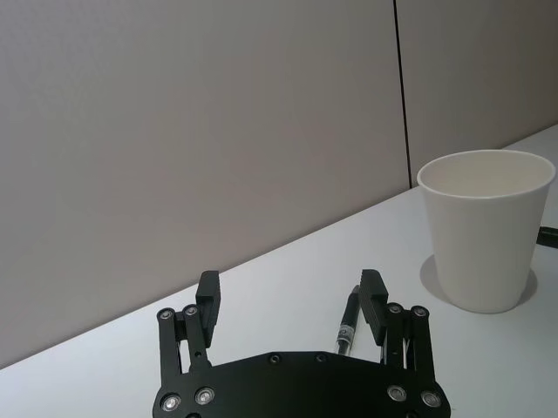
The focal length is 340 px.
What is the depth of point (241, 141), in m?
0.387
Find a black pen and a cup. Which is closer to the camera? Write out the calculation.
Black pen: at (345, 335), depth ≈ 27.8 cm
Cup: at (489, 252), depth ≈ 23.3 cm
Compare the depths: 23.3 < 27.8
Answer: cup
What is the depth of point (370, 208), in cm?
48.4
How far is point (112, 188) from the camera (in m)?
0.348
